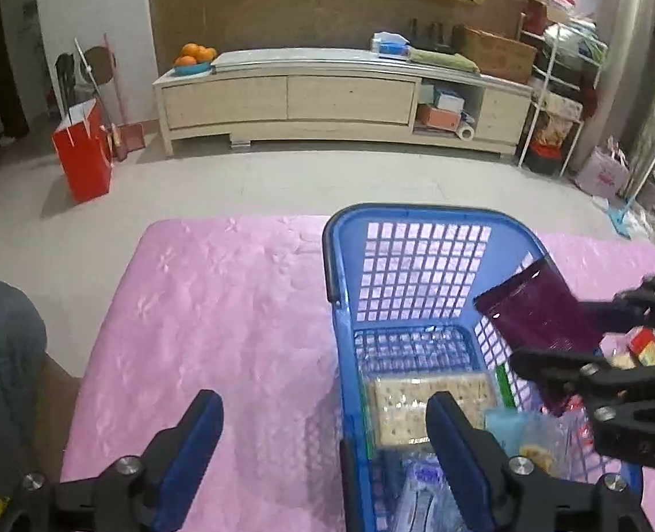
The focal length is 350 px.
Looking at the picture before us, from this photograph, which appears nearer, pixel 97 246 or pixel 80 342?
pixel 80 342

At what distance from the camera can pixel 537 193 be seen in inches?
56.51

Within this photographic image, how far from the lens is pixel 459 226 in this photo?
278 mm

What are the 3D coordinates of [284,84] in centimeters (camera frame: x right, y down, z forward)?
(-17.4, -76.0, 132.4)

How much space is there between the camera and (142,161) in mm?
1479

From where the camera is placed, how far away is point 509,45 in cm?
123.6

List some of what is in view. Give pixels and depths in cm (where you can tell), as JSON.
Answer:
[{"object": "red bag", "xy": [81, 157], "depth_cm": 112.1}, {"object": "cracker pack", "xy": [401, 415], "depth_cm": 23.1}, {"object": "pink cloth", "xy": [231, 347], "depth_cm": 31.9}, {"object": "blue mesh basket", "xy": [334, 272]}, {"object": "purple-white bar", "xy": [418, 513], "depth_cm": 16.0}, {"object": "long cabinet", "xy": [346, 100], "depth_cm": 139.7}]

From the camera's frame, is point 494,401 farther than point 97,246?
No

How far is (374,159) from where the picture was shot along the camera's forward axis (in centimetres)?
148.7

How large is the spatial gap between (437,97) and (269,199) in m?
0.905

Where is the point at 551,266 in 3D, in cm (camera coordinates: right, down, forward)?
(12.3, -0.2, 16.6)

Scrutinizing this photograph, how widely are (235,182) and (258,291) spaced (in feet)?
3.456

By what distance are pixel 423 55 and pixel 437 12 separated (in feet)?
1.319

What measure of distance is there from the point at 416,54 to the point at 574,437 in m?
1.531

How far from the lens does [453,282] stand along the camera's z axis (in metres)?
0.318

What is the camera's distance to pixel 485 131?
151.2 centimetres

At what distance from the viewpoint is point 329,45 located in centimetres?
151.8

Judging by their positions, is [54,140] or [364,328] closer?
[364,328]
